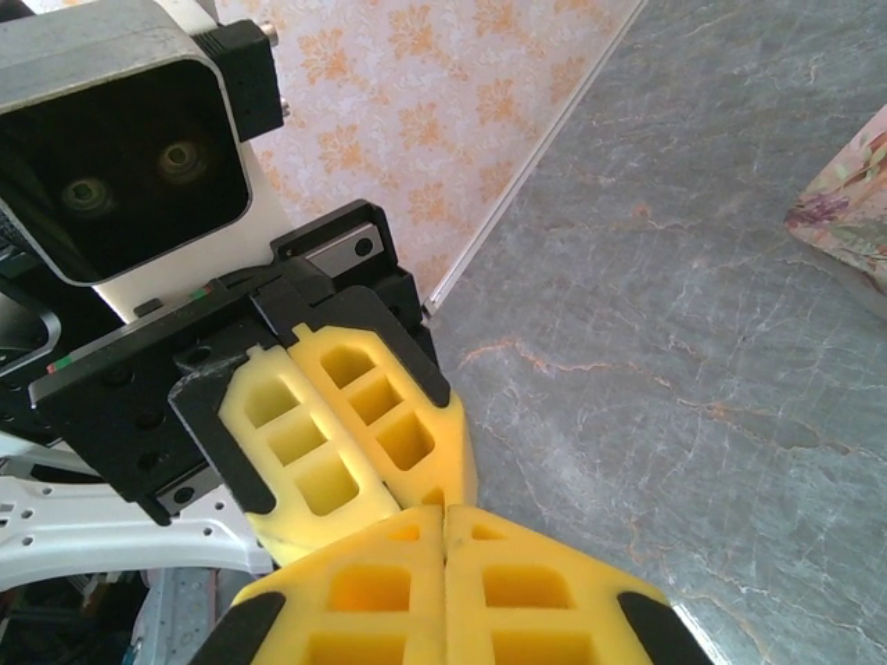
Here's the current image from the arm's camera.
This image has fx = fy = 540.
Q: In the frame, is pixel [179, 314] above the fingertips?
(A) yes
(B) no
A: A
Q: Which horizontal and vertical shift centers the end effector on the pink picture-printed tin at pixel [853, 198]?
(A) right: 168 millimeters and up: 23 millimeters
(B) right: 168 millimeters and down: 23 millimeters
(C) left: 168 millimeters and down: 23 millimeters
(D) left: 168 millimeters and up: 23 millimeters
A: A
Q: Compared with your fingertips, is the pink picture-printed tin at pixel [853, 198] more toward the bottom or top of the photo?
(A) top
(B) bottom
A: A
